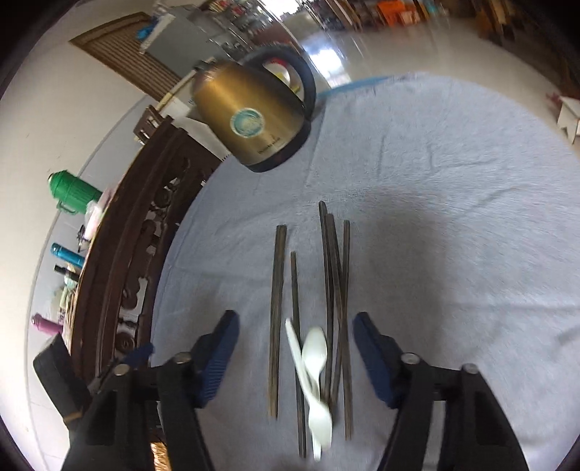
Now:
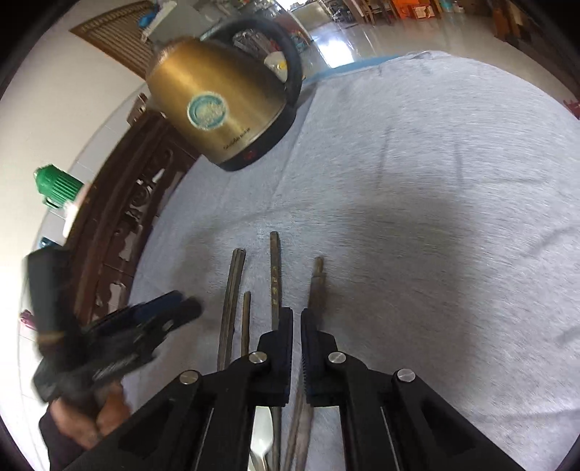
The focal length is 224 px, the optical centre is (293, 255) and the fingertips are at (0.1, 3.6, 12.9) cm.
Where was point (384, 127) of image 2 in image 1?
[380, 136]
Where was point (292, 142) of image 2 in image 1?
[312, 148]
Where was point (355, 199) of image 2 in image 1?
[364, 184]
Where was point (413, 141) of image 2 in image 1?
[400, 144]
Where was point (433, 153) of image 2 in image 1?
[413, 152]
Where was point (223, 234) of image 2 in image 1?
[265, 216]
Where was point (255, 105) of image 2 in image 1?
[282, 120]
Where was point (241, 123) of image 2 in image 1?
[273, 133]
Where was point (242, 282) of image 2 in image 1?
[287, 246]
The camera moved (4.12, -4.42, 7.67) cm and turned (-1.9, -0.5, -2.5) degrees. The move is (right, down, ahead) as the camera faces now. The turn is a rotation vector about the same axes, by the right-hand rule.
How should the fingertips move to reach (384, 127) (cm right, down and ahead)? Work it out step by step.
In image 1: (380, 136)
Lens distortion: too large to triangulate
Estimated depth ≈ 17.1 cm
Right of the camera ≈ 8.4 cm
Down from the camera ≈ -12.0 cm
From the fingertips = (right, down, depth) - fingertips = (8.4, -12.0, 17.1) - (0.1, 3.6, 12.9) = (8.3, -15.6, 4.2) cm
Between the fingers? no
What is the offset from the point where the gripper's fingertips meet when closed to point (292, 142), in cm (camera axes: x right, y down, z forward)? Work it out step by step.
In image 1: (312, 148)
Lens distortion: too large to triangulate
Estimated depth ≈ 23.7 cm
Right of the camera ≈ -0.2 cm
Down from the camera ≈ -13.2 cm
From the fingertips = (right, down, depth) - fingertips = (-0.2, -13.2, 23.7) - (0.1, 3.6, 12.9) = (-0.3, -16.8, 10.8) cm
Between the fingers? no
